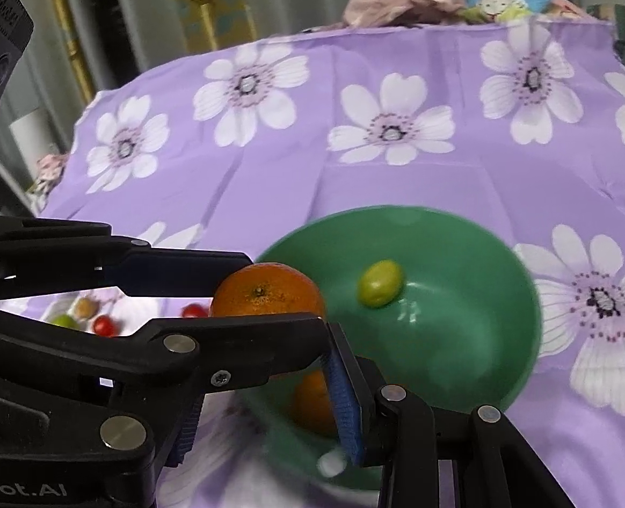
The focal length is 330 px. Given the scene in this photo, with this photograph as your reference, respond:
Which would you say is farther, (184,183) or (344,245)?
(184,183)

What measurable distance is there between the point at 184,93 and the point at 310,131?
0.956 ft

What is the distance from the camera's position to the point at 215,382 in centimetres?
6.7

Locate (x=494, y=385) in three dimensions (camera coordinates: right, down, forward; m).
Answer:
(0.129, 0.090, 0.193)

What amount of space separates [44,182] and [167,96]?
0.451 meters

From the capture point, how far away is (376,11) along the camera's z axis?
50.4cm

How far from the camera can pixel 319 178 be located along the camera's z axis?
485 mm

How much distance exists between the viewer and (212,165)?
0.588m

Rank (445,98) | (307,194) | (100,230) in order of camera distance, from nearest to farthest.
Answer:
1. (100,230)
2. (307,194)
3. (445,98)

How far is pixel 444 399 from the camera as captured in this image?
0.212 metres

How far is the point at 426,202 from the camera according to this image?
403 mm

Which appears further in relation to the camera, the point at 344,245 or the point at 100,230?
the point at 344,245

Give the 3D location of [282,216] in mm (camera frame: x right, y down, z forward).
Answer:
(-37, -48, 416)

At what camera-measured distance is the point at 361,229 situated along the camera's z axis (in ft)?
0.940

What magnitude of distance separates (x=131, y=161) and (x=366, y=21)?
59.6 cm

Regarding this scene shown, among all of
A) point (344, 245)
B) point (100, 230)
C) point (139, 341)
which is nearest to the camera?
point (139, 341)

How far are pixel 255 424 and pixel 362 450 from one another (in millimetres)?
158

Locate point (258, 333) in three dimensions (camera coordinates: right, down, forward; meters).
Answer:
(-0.013, 0.020, 0.079)

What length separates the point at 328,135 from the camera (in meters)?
0.595

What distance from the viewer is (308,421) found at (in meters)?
0.190

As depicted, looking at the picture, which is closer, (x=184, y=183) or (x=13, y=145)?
(x=184, y=183)

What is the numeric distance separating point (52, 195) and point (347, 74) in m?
0.758

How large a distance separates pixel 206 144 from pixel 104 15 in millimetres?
856
